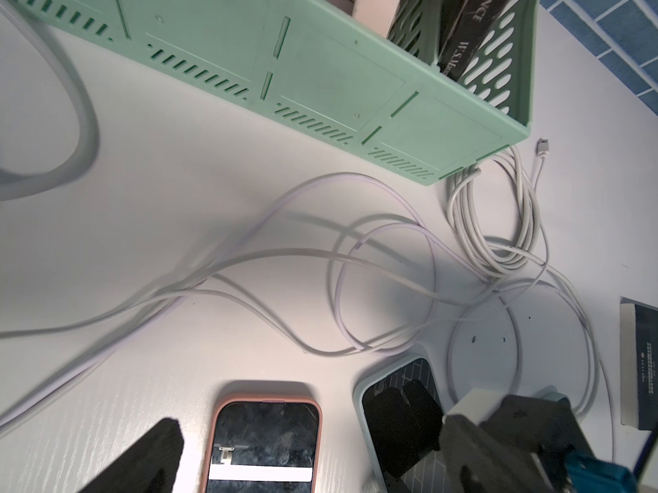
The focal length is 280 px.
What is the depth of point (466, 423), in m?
0.083
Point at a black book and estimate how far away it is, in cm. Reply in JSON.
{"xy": [473, 23], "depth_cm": 12.4}
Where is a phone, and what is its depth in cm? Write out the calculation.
Location: (261, 450)
Edge pixels: (208, 443), (318, 445)
Size in the image = √((318 - 208)² + (445 - 443)²) = 110 px
Actual size ≈ 7.2 cm
Distance from the camera = focal length × actual size / size in the image = 280 × 7.2 / 110 = 18.3 cm
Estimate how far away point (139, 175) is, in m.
0.171
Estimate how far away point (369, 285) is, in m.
0.229
